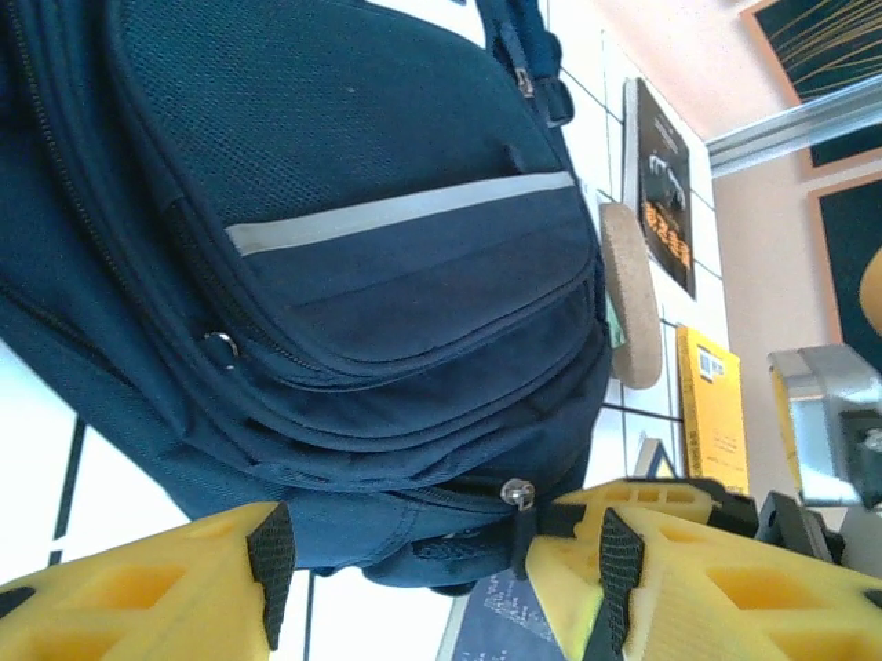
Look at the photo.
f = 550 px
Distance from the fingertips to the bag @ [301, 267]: 0.104 metres.
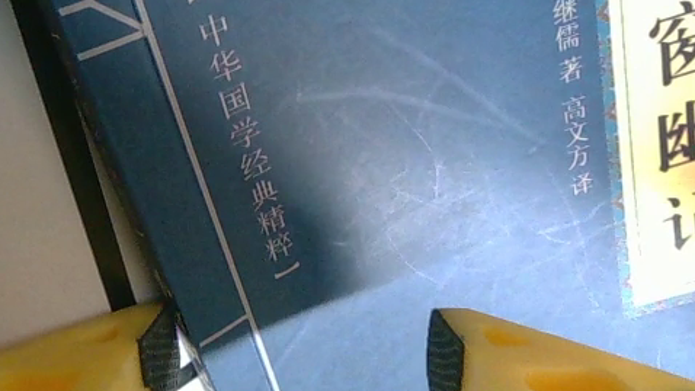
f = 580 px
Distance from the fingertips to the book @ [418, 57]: 0.049 metres.
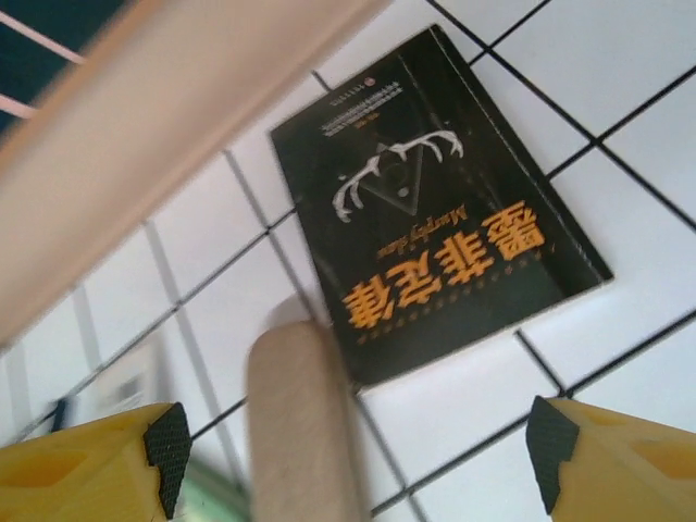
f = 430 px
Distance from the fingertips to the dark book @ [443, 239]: 0.173 metres.
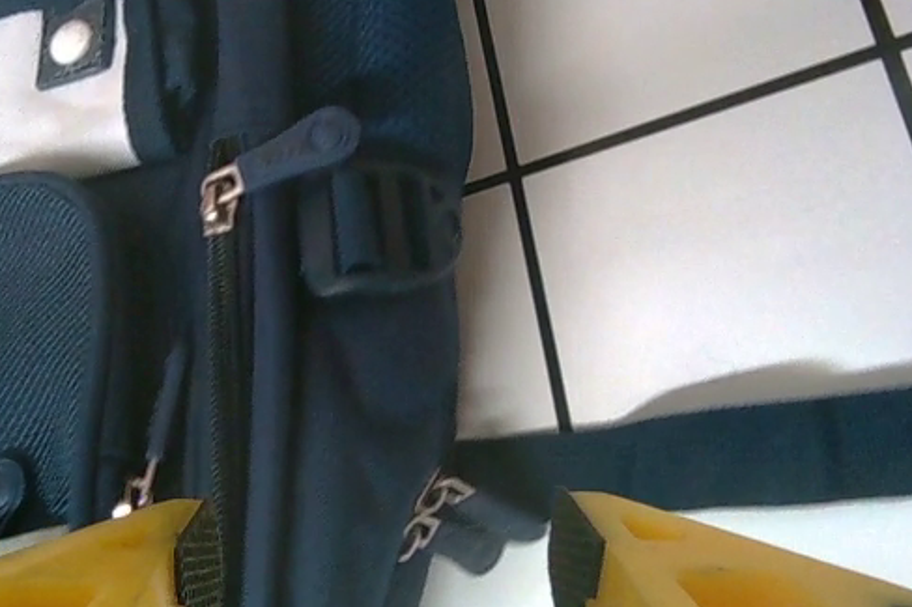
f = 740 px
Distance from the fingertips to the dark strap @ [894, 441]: 0.138 metres.
